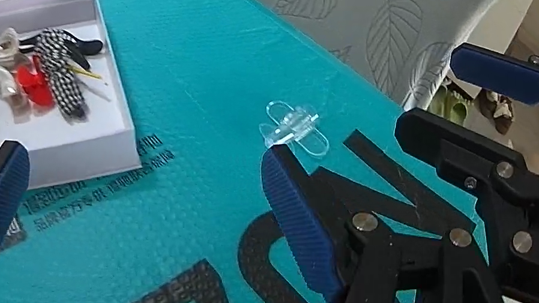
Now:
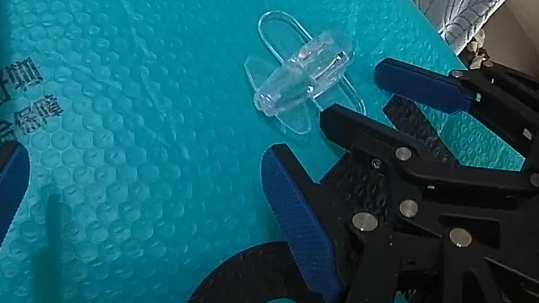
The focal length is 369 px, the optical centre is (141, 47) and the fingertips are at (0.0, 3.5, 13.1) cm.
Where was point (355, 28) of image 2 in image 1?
[325, 101]
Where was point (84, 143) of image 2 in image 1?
[186, 169]
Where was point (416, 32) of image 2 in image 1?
[365, 98]
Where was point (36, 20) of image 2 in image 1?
[153, 115]
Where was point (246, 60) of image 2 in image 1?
[260, 125]
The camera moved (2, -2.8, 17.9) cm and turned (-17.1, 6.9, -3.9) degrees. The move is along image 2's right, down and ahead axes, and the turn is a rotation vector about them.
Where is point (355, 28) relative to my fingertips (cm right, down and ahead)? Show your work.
Same point in image 1: (325, 101)
Lens distortion: significant, but it mostly cancels in the depth
With the camera's turn undone = (325, 101) rotated by (17.1, -6.9, 3.9) degrees = (272, 0)
Disparity in x = 272 - 355 = -83 px
Pixels from centre = 272 - 141 = 131 px
Depth = (focal length · move right - pixels from centre · move ahead) / disparity = (369 · 2 - 131 · 17.9) / (-83) = (738 - 2344.9) / (-83) = -1606.9 / (-83) = 19.4 cm
Right of the camera ≈ 12.8 cm
Down from the camera ≈ -1.1 cm
From the fingertips = (right, down, depth) - fingertips = (12.8, -1.1, 19.4) - (0.0, 3.5, 13.1) = (12.8, -4.6, 6.3) cm
If I closed now, would that point be between the fingertips? no
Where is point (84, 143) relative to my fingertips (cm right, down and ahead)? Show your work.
Same point in image 1: (186, 169)
Lens distortion: too large to triangulate
Estimated depth ≈ 14.7 cm
Right of the camera = (x - centre x) · depth / focal length = (84 - 141) · 14.7 / 369 = -2.3 cm
Down from the camera = (y - centre y) · depth / focal length = (143 - 47) · 14.7 / 369 = 3.8 cm
From the fingertips = (right, down, depth) - fingertips = (-2.3, 3.8, 14.7) - (0.0, 3.5, 13.1) = (-2.3, 0.3, 1.6) cm
If I closed now, would that point be between the fingertips? maybe
